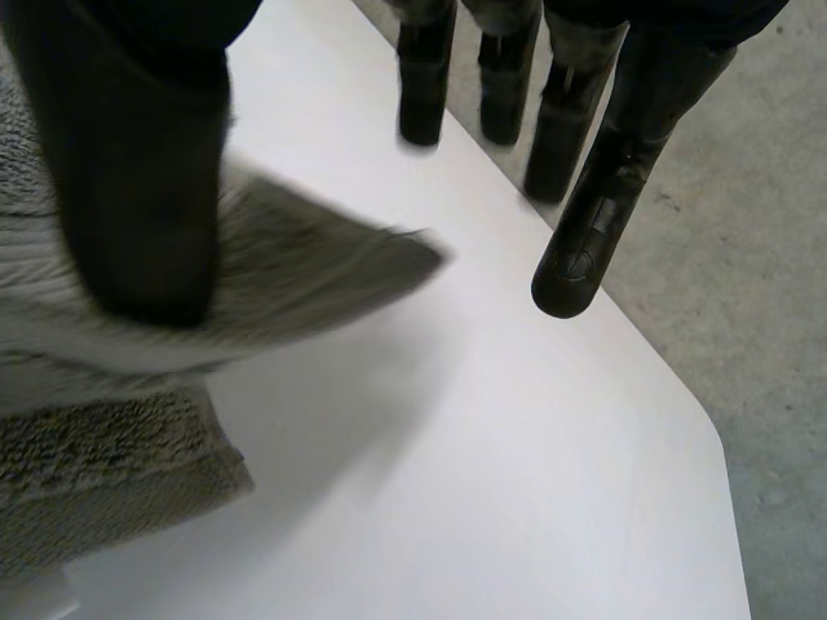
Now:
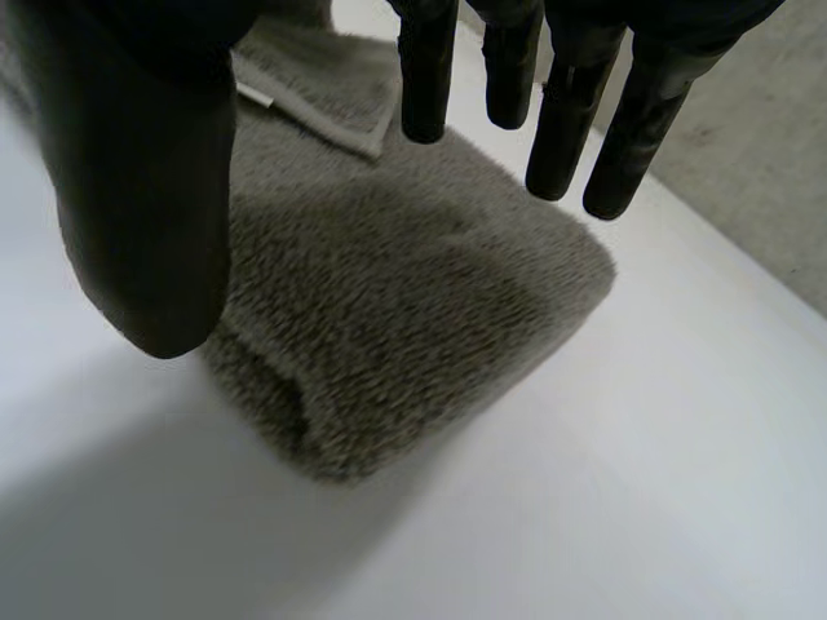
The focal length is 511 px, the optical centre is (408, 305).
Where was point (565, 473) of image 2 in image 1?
out of view
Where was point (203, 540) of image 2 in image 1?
out of view
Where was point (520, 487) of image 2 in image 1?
out of view
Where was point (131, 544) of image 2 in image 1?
out of view
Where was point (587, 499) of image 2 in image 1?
out of view
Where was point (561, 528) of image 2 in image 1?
out of view
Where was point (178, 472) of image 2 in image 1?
out of view
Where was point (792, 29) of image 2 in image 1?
out of view
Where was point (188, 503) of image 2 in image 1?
out of view
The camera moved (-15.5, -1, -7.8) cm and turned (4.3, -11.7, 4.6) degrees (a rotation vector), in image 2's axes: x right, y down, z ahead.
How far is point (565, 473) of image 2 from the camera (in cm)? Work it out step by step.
Same point in image 1: out of view, so can't triangulate
Depth by eye ≈ 18.9 cm
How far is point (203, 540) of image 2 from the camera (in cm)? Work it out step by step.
Same point in image 1: out of view, so can't triangulate
Depth by eye ≈ 12.0 cm
